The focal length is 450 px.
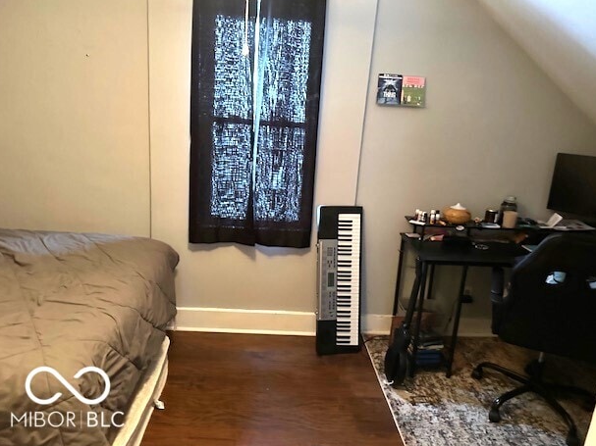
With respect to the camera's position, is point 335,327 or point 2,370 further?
point 335,327

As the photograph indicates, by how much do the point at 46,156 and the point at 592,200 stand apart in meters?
3.24

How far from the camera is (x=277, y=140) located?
2698 mm

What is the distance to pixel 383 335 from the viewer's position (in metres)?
3.10

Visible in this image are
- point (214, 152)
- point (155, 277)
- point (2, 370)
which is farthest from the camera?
point (214, 152)

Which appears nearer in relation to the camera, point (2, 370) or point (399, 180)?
point (2, 370)

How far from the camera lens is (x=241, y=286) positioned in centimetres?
297

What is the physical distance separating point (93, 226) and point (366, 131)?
1813mm

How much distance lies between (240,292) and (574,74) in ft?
7.64

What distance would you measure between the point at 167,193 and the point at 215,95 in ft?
2.20

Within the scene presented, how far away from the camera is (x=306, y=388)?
2.47m

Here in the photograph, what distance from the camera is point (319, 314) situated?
283 cm

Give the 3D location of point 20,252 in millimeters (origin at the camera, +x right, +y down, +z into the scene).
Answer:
(-1365, 145, 2214)

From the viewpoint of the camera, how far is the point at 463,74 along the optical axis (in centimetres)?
272

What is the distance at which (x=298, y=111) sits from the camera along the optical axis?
8.74 ft

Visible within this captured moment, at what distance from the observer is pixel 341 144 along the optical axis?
276 cm

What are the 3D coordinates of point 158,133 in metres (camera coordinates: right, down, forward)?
(-0.83, -0.53, 2.69)

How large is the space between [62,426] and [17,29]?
7.49 ft

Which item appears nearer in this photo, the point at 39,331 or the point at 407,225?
the point at 39,331

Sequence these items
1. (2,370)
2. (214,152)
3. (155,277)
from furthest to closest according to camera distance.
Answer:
(214,152), (155,277), (2,370)

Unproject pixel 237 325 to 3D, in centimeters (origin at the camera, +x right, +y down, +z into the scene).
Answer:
(-41, 69, 302)

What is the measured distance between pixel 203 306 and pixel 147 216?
69cm

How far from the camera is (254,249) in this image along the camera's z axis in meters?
2.91
